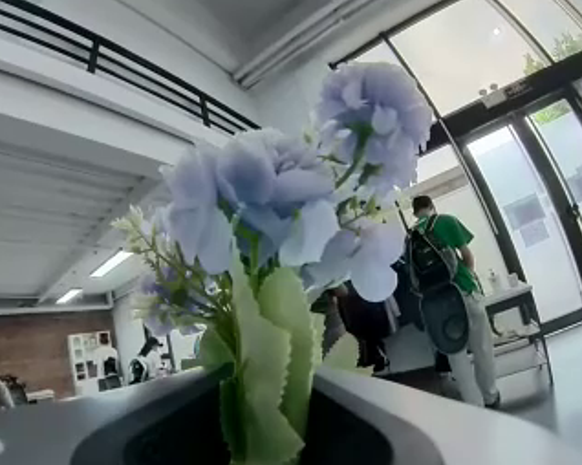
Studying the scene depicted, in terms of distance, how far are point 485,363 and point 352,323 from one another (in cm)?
111.3

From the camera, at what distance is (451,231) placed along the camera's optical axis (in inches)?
70.43

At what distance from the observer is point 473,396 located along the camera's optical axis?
161.3cm

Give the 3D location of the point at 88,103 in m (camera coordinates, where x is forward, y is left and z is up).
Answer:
(1.409, 1.283, 0.834)

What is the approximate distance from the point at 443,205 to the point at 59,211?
4.188m

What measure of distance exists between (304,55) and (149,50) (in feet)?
7.715

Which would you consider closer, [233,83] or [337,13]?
[337,13]

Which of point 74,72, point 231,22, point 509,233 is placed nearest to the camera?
point 74,72

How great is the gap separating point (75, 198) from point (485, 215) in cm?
423.1

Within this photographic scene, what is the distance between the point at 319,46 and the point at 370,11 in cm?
92.1

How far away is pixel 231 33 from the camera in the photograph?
4.049 metres

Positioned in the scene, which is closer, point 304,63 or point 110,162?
point 110,162

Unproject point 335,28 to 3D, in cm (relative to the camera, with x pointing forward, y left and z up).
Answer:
(343.3, -69.0, 292.2)

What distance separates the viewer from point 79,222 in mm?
2580

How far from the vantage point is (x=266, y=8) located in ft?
12.381

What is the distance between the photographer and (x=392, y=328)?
99.26 inches

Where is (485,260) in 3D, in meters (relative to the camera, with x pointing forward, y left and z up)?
(2.698, -2.118, -0.309)

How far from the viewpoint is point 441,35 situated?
10.085 ft

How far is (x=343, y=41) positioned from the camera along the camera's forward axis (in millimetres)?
3573

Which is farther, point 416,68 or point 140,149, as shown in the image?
point 416,68

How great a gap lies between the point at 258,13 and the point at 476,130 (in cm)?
374.6

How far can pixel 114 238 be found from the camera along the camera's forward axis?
2.848 metres

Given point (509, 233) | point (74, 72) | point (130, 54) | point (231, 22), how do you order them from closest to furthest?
point (74, 72) < point (130, 54) < point (509, 233) < point (231, 22)
